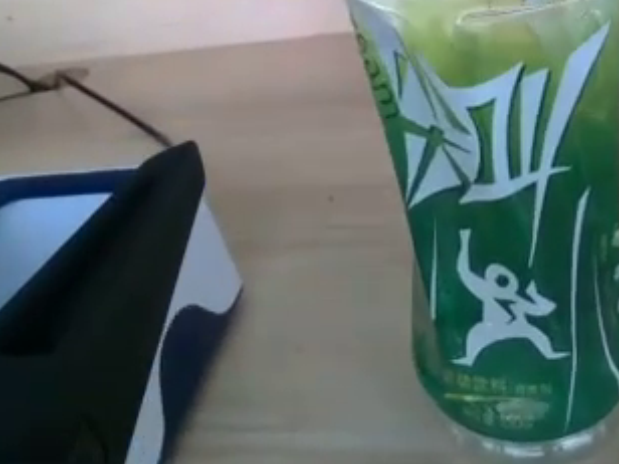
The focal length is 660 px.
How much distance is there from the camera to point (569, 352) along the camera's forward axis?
0.534 feet

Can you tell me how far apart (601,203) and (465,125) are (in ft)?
0.134

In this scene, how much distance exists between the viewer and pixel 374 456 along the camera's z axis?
19.9 cm

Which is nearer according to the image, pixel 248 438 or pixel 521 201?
pixel 521 201

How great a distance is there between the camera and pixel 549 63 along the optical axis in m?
0.118

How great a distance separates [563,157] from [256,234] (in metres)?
0.195

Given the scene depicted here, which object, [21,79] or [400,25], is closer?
[400,25]

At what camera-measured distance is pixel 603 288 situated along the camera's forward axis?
0.157m

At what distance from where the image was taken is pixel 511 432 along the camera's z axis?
7.02 inches

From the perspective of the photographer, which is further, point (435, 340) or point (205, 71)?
point (205, 71)

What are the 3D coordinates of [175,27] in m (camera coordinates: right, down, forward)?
(-0.101, -0.159, 0.521)

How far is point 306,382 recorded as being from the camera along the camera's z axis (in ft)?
0.756

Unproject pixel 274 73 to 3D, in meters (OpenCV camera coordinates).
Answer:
(-0.023, -0.109, 0.454)

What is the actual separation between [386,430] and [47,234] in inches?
5.44

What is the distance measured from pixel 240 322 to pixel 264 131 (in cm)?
15.5

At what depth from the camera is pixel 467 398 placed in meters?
0.178

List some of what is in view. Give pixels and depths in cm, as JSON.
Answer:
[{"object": "green bottle", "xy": [499, 169], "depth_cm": 13.4}]

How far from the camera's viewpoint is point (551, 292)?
5.97 inches
